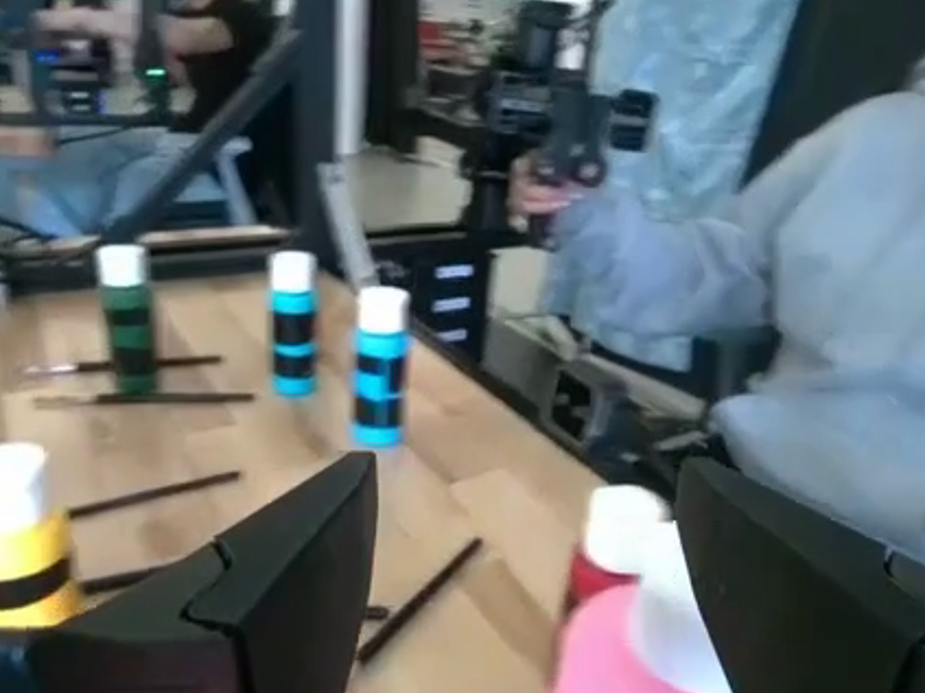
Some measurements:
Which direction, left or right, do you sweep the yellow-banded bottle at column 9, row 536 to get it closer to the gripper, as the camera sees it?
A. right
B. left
A.
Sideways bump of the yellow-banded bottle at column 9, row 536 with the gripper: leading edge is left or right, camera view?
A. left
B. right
A.
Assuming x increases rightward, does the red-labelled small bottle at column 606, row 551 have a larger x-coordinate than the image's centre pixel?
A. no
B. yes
B.
